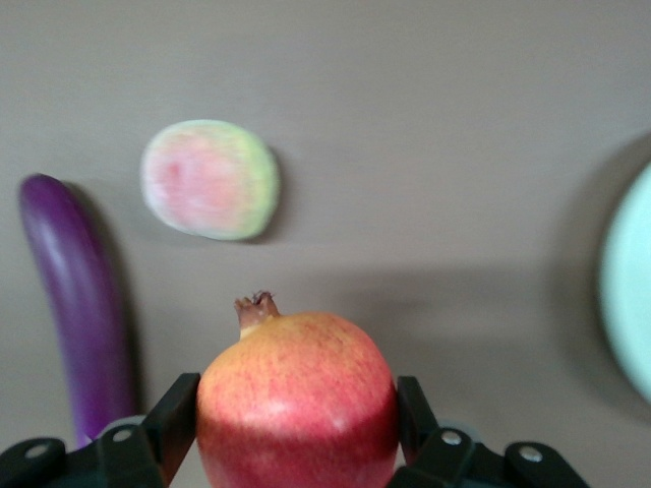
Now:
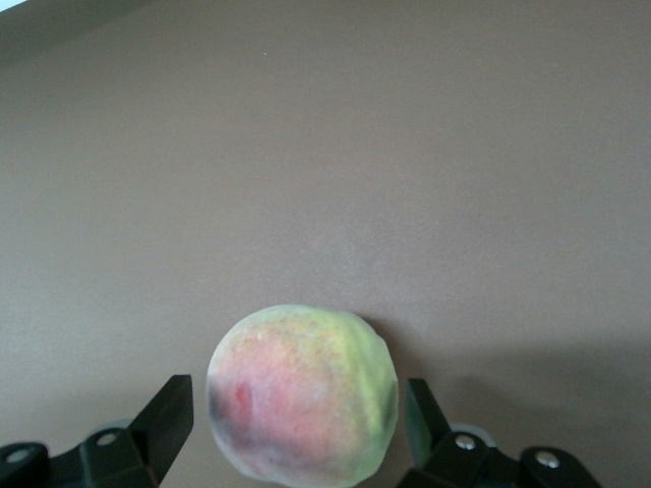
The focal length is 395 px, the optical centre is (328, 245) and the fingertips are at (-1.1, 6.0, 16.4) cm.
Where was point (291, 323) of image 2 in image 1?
[211, 128]
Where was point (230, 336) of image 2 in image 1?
[164, 133]
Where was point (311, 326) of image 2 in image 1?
[225, 131]
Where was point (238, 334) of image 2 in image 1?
[171, 131]
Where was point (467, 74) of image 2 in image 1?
out of view
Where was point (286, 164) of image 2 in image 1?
[206, 12]
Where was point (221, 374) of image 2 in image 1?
[159, 156]
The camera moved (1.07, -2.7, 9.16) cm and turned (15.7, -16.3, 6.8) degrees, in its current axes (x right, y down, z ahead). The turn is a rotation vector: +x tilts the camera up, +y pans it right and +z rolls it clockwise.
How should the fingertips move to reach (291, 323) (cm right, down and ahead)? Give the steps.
In image 1: (211, 128)
Lens distortion: small
Without the rotation = (211, 128) rotated by (-15.7, 16.3, -6.8) degrees = (323, 249)
Disparity in y = 249 - 323 = -74 px
Pixels from centre = 249 - 245 = 4 px
Depth = (focal length × move down - pixels from centre × move ahead) / disparity = (395 × (-2.7) - 4 × 9.16) / (-74) = (-1066.5 - 36.64) / (-74) = -1103.14 / (-74) = 14.9 cm
Right of the camera = (x - centre x) × depth / focal length = (291 - 328) × 14.9 / 395 = -1.4 cm
Down from the camera = (y - centre y) × depth / focal length = (323 - 245) × 14.9 / 395 = 2.9 cm
Offset = (right, down, depth) - fingertips = (-1.4, 2.9, 14.9) - (-1.1, 6.0, 16.4) = (-0.3, -3.1, -1.5) cm
If I closed now, would that point be between the fingertips? no
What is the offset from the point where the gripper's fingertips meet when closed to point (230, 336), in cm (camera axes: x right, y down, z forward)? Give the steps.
In image 1: (164, 133)
Lens distortion: small
Without the rotation = (164, 133) rotated by (-15.7, 16.3, -6.8) degrees = (284, 260)
Disparity in y = 260 - 336 = -76 px
Pixels from centre = 260 - 245 = 15 px
Depth = (focal length × move down - pixels from centre × move ahead) / disparity = (395 × (-2.7) - 15 × 9.16) / (-76) = (-1066.5 - 137.4) / (-76) = -1203.9 / (-76) = 15.8 cm
Right of the camera = (x - centre x) × depth / focal length = (230 - 328) × 15.8 / 395 = -3.9 cm
Down from the camera = (y - centre y) × depth / focal length = (336 - 245) × 15.8 / 395 = 3.6 cm
Offset = (right, down, depth) - fingertips = (-3.9, 3.6, 15.8) - (-1.1, 6.0, 16.4) = (-2.8, -2.4, -0.6) cm
If I closed now, would that point be between the fingertips? no
